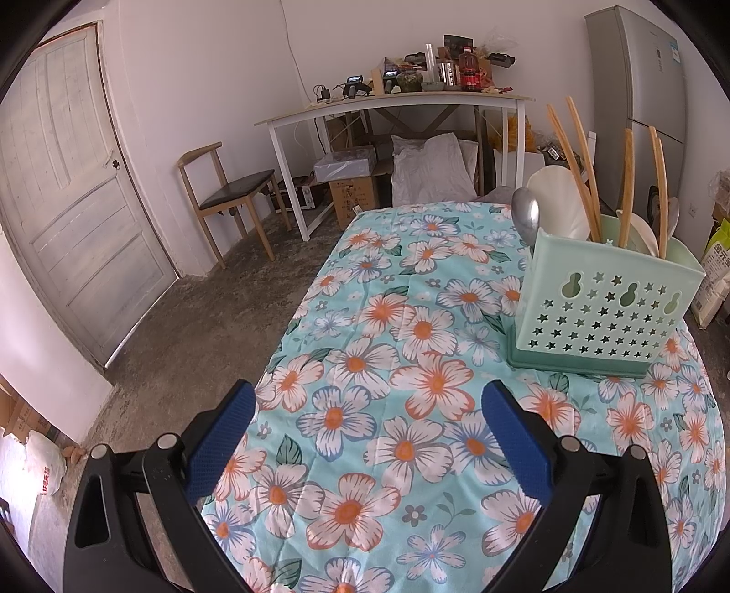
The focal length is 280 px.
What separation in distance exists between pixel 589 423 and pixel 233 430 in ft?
0.895

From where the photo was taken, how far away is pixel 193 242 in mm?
1388

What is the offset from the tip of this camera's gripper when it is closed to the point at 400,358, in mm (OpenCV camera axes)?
(33, 13, 127)

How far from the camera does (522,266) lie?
33.2cm

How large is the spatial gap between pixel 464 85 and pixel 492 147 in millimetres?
595

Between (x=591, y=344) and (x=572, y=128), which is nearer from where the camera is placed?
(x=591, y=344)

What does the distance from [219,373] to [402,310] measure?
2.968 ft

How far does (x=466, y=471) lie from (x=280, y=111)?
249.9cm

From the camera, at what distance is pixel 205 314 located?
1218mm

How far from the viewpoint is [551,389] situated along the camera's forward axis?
211mm

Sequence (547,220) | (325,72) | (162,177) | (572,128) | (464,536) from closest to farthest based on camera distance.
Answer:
(464,536), (547,220), (162,177), (572,128), (325,72)

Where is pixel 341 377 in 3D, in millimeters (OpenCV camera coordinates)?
(-22, 65, 255)

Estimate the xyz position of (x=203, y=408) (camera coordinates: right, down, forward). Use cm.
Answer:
(-57.4, 35.9, 83.2)

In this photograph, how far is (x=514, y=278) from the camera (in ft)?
1.052

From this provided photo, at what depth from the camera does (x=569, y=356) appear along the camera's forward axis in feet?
0.710

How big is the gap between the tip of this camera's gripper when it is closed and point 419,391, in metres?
0.124

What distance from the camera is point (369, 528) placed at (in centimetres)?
16.1

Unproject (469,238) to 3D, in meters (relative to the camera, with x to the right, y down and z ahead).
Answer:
(0.152, -0.100, 0.381)

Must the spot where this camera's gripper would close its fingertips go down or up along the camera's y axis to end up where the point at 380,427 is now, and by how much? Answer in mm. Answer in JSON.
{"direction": "down", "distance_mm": 65}

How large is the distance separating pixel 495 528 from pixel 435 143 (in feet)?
5.552

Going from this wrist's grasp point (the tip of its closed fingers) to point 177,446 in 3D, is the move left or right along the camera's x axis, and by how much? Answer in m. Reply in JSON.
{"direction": "left", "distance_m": 0.052}

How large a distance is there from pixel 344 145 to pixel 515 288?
1844 mm

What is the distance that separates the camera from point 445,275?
0.331 meters

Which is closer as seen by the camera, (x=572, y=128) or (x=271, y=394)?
(x=271, y=394)

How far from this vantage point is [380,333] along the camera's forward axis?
28.4cm

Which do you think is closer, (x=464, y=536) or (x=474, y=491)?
(x=464, y=536)

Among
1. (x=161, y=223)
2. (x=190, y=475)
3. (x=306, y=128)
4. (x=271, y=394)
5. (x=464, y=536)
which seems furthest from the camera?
(x=306, y=128)
